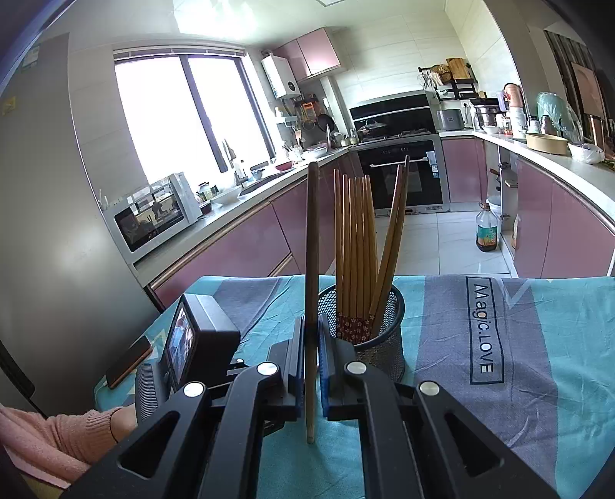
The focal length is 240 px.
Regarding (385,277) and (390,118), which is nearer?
(385,277)

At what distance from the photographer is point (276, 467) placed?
0.165 metres

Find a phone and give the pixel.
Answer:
(128, 363)

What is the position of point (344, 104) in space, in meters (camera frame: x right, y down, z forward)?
(0.421, -1.901, 2.293)

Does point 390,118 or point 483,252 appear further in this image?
point 390,118

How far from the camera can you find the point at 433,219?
1983mm

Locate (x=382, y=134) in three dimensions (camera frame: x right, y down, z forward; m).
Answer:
(0.741, -1.321, 2.040)

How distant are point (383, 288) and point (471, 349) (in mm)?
134

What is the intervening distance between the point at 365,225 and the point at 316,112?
2.778m

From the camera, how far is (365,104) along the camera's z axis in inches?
82.72

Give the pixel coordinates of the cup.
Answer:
(379, 326)

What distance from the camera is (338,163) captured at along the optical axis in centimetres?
194.5

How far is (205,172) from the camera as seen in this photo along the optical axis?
5.126 feet

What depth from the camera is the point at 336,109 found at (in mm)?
2307

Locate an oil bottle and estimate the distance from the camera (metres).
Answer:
[486, 230], 1.269 metres

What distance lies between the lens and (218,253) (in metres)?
0.861

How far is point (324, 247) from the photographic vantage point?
5.412 ft

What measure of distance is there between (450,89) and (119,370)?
3.074m

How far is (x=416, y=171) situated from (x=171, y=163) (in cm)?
206.8

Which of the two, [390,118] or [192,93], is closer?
[192,93]
